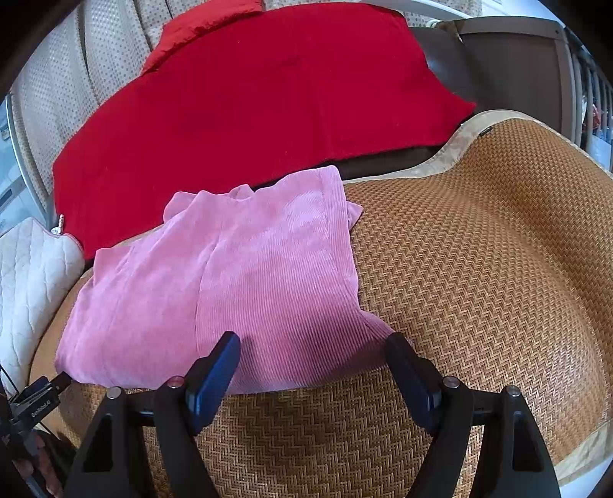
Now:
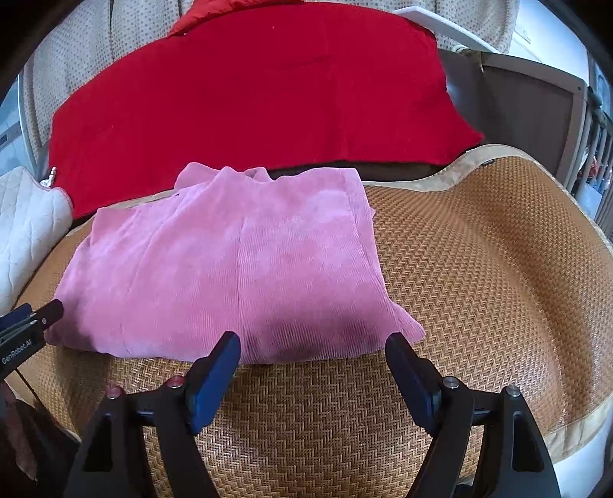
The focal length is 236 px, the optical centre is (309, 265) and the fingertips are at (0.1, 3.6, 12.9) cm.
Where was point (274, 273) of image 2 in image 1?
[233, 293]
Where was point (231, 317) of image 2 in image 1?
[189, 346]
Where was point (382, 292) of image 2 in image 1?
[350, 301]
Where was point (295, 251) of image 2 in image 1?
[258, 266]
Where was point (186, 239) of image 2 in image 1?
[161, 269]
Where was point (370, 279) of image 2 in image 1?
[337, 288]
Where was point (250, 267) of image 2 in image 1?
[211, 290]
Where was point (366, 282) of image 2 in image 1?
[332, 293]
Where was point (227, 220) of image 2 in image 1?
[203, 244]
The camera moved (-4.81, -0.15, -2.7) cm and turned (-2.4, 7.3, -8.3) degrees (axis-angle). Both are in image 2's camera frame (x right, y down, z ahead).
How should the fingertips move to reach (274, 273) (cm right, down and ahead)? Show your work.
In image 1: (233, 293)
Lens distortion: small
Corrected for the turn = (233, 293) rotated by (2.4, -7.3, 8.3) degrees = (196, 270)
Shift in x = 196 - 274 = -78 px
Pixels from centre = 196 - 309 = -113 px
Depth = (focal length · move right - pixels from centre · move ahead) / shift = (236 · (-4.81) - (-113) · (-2.7)) / (-78) = (-1135.16 - 305.1) / (-78) = -1440.26 / (-78) = 18.5 cm
Right of the camera = (x - centre x) · depth / focal length = (274 - 309) · 18.5 / 236 = -2.7 cm
Down from the camera = (y - centre y) · depth / focal length = (273 - 265) · 18.5 / 236 = 0.6 cm
Offset = (right, down, depth) - fingertips = (-2.7, 0.6, 18.5) - (0.1, 3.6, 12.9) = (-2.8, -3.0, 5.6) cm
Between the fingers? no
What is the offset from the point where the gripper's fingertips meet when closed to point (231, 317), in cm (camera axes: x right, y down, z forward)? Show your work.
In image 1: (189, 346)
Lens distortion: too large to triangulate
Estimated depth ≈ 15.0 cm
Right of the camera ≈ -5.3 cm
Down from the camera ≈ 3.5 cm
Offset = (right, down, depth) - fingertips = (-5.3, 3.5, 15.0) - (0.1, 3.6, 12.9) = (-5.4, -0.1, 2.1) cm
Between the fingers? no
